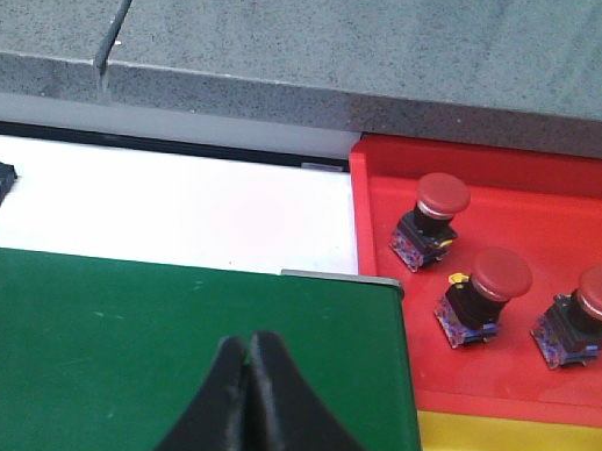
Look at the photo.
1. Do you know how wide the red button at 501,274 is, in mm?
~37 mm.
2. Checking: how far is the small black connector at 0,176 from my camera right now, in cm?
~48 cm.
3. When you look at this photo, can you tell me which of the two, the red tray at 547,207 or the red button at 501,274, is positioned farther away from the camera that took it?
The red tray.
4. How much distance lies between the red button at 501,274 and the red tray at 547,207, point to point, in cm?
~19 cm.
